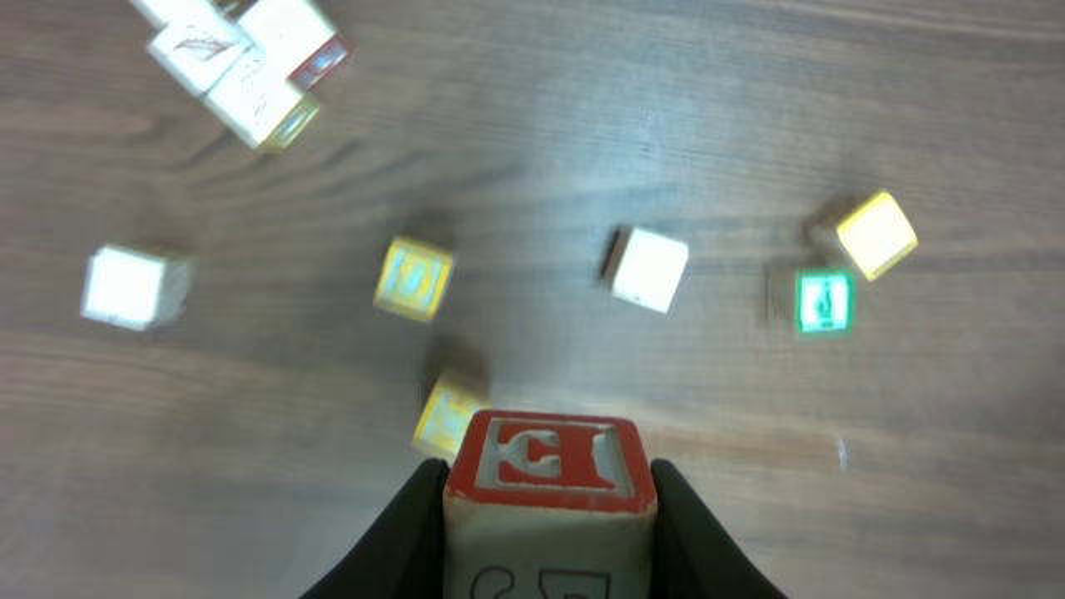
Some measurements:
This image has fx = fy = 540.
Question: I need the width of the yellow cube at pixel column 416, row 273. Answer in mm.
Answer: ~30mm.

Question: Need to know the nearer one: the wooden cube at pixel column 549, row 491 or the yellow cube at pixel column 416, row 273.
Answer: The wooden cube.

